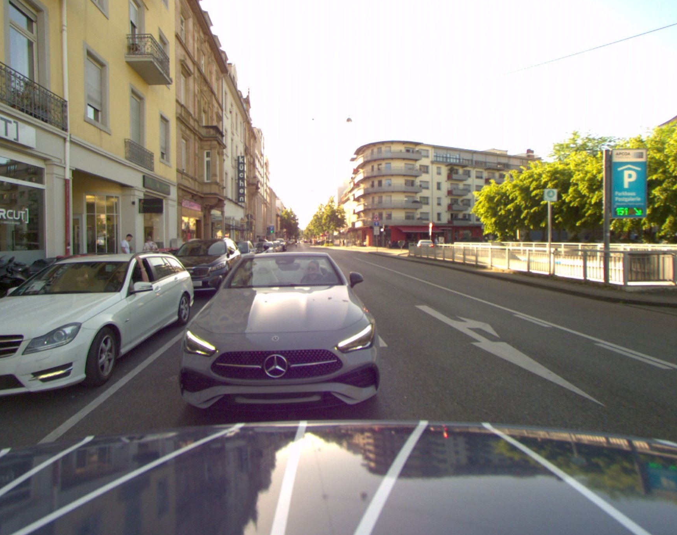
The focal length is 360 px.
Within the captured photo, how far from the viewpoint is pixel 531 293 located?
11647 mm

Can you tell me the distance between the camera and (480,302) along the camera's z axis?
970 centimetres

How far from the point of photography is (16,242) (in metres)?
9.59

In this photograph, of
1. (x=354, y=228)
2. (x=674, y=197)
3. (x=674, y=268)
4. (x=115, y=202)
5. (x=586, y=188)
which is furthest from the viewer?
(x=354, y=228)

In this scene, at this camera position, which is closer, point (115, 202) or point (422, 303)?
point (422, 303)

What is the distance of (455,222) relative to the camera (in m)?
66.8

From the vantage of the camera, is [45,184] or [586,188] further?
[586,188]

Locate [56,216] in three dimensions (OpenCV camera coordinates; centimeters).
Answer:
(-780, -139, 901)

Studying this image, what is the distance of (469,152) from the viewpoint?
69131 mm

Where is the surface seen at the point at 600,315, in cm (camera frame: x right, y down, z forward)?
(570, 102, 860)

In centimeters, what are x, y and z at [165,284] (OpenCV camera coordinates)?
(-306, 30, 597)

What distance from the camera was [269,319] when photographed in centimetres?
345

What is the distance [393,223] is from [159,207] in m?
50.5

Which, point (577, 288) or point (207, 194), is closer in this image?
point (577, 288)

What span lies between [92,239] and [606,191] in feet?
61.7

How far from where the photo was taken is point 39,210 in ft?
28.5

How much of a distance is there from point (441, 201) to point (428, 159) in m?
8.08

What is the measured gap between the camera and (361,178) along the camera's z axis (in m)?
64.9

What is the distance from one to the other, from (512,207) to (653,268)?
73.6 ft

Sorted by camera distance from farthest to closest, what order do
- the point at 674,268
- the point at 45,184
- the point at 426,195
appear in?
the point at 426,195 → the point at 674,268 → the point at 45,184

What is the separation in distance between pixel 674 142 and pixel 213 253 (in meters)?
24.1

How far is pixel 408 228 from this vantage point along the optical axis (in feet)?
201

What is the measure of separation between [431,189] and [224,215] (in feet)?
149
